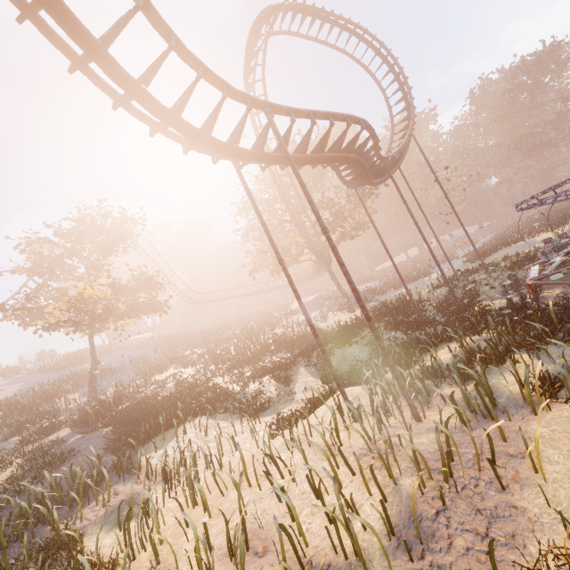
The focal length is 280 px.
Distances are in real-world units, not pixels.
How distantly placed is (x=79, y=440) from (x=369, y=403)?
16370 millimetres

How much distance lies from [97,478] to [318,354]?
1130 centimetres

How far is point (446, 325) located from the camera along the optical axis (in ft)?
50.6

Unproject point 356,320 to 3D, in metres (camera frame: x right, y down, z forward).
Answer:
(4.86, 2.39, 19.33)

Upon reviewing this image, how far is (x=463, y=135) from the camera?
62.2 m

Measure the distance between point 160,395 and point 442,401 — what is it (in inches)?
739

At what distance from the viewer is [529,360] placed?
825 cm

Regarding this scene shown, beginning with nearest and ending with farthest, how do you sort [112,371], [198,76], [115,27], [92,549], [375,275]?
[115,27] < [198,76] < [92,549] < [112,371] < [375,275]

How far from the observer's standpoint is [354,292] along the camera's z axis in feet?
24.6

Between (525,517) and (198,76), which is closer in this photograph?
(525,517)

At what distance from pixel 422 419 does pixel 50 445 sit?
64.1 ft

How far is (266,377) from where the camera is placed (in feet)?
54.0

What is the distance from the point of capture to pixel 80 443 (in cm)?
1552

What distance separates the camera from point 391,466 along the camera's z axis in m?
5.81

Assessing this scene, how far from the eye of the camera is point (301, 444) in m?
7.41

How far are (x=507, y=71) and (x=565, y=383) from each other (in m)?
90.2

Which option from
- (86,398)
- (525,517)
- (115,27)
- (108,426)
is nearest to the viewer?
(525,517)

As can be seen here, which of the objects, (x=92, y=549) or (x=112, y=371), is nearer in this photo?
(x=92, y=549)

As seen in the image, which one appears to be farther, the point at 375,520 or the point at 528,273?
the point at 528,273

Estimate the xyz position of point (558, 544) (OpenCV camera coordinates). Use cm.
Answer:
(362, 344, 377)

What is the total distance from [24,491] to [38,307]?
12.0 meters

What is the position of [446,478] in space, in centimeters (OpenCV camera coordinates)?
(285, 341, 502)

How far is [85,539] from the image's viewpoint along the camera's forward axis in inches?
301
